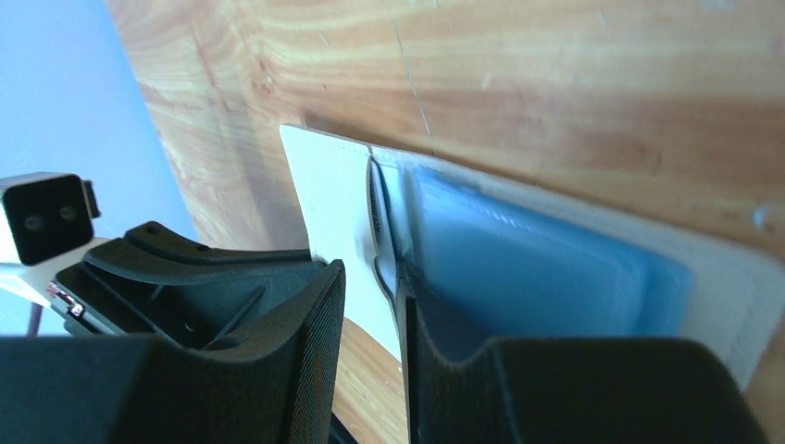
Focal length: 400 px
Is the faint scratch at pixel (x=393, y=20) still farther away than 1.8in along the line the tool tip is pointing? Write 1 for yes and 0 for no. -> 0
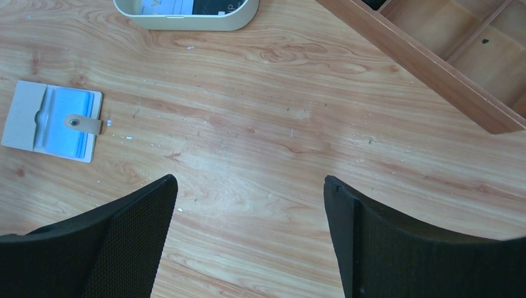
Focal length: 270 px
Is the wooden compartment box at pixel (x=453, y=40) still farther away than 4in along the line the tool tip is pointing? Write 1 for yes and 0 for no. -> 1
